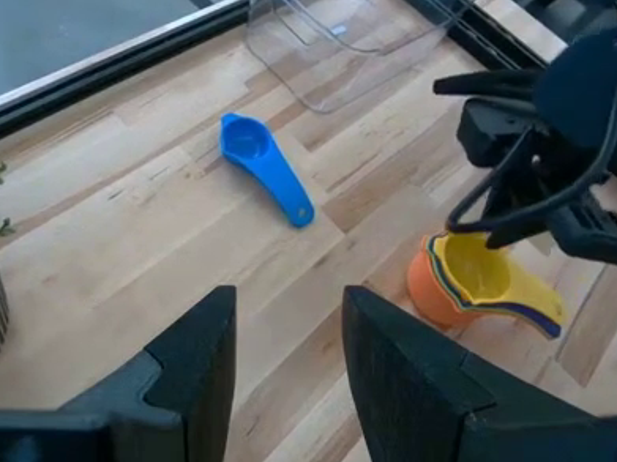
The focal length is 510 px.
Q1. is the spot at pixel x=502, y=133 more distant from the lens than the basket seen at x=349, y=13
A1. no

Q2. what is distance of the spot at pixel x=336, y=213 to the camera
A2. about 53.0 cm

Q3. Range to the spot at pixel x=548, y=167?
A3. about 38.9 cm

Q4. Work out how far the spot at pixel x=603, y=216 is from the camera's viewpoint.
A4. about 37.3 cm

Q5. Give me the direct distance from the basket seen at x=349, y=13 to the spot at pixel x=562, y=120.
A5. about 45.3 cm

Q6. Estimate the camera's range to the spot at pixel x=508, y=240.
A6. about 45.0 cm

